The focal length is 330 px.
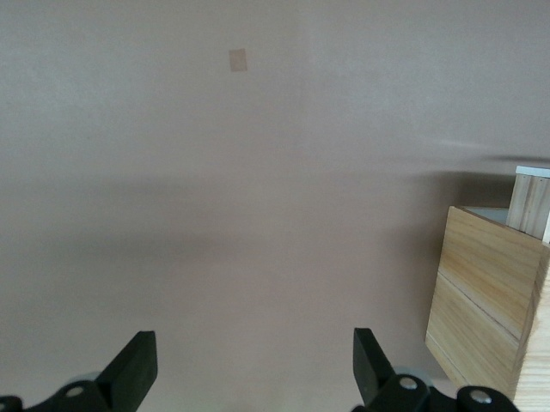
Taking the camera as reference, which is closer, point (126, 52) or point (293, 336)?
point (126, 52)

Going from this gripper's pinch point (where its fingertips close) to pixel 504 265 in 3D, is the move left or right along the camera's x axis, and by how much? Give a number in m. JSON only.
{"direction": "right", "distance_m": 0.292}

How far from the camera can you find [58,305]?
1.853ft

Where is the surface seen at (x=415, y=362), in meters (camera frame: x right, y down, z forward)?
(0.253, 0.281, 0.607)

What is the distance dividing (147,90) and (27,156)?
0.21 metres

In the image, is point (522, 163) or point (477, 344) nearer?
point (477, 344)

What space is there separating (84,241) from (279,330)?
0.36 meters

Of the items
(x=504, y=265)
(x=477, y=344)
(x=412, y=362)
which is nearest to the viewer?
(x=504, y=265)

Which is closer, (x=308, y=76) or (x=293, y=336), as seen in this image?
(x=308, y=76)

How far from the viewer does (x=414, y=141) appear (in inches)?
20.07

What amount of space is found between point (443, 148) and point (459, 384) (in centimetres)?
35.4

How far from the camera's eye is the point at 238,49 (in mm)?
473

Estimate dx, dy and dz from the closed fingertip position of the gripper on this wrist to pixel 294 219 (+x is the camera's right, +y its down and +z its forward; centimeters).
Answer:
(3.7, -4.7, 37.1)

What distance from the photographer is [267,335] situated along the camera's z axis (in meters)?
0.59

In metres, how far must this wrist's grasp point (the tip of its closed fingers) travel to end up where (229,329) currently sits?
0.45

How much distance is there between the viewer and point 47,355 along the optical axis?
23.17 inches

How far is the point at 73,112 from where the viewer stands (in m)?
0.49

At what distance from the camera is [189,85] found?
0.48 metres

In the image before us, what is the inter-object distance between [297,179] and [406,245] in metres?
0.21

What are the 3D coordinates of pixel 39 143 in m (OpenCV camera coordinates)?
(-0.361, -0.100, 0.499)

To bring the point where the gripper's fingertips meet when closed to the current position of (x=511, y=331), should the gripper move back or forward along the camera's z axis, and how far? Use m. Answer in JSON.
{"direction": "forward", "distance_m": 0.227}

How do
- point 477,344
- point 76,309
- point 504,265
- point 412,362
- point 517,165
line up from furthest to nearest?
point 412,362, point 76,309, point 517,165, point 477,344, point 504,265

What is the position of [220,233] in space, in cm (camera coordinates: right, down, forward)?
(-9.2, 3.8, 53.8)

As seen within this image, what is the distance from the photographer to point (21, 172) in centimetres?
50.9

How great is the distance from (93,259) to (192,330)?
204mm

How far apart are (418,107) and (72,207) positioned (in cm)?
55.7

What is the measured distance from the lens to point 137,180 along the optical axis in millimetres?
516
